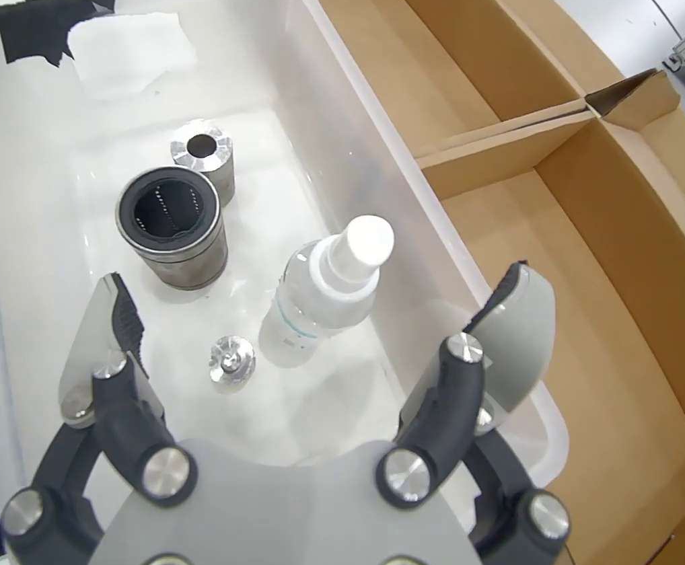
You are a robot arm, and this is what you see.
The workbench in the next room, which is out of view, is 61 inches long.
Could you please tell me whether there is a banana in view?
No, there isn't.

From the camera's point of view, is the spot at 86,219 more than 30 centimetres away?
no

How much larger is the depth of the spot at 471,39 than that of the spot at 431,160? No need to be exact. Write numbers in words.
eleven centimetres

camera to the white paper near 130,52 distance pls
No need to be exact. Write numbers in words.
seventeen centimetres

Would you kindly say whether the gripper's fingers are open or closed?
The gripper's fingers are open.

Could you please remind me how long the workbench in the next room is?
The workbench in the next room is 61 inches long.

Could you estimate how far the white spray bottle near 329,292 is from the camera? No need to be exact. Write numbers in words.
eleven centimetres

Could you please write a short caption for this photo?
A robotic gripper hovers over a pale plastic bin holding a few metal parts and a bottle.

